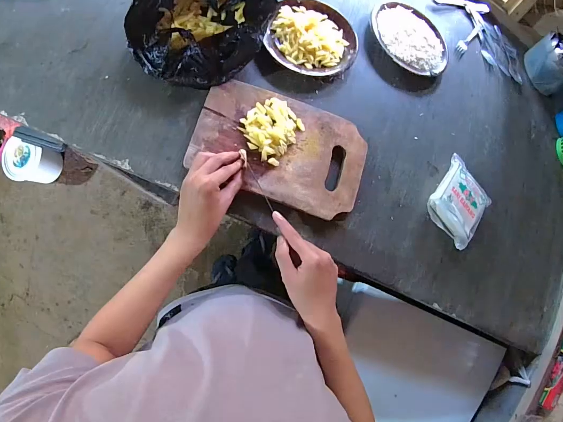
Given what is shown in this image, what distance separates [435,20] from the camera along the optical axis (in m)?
0.636

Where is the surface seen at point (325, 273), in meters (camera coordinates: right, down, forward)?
(0.064, 0.086, 0.455)

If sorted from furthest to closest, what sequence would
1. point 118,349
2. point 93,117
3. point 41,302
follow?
point 41,302, point 93,117, point 118,349

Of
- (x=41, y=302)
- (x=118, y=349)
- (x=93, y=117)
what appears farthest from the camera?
(x=41, y=302)

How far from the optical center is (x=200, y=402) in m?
0.244

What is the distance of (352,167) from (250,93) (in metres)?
0.216

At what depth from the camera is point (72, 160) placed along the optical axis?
1333mm

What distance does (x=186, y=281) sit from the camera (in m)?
1.379

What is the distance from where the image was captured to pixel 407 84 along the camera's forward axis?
23.59 inches

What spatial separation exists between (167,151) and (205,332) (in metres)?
0.315

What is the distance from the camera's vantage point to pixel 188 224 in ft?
1.519

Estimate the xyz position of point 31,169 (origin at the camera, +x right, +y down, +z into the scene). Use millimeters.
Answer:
(-1094, -191, 1138)

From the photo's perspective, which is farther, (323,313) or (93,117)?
(93,117)

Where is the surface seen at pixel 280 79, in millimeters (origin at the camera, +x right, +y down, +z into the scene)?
(7, -239, 572)

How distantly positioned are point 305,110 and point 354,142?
102 millimetres

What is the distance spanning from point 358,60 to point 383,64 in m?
0.053

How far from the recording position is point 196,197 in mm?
454

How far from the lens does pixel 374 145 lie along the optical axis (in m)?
0.582

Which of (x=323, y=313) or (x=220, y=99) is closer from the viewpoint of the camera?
(x=323, y=313)

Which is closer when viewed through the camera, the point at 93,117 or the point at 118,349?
the point at 118,349

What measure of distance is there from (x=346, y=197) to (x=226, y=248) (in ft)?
3.027

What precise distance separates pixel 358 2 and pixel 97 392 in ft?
2.680

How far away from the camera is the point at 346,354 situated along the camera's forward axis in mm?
447
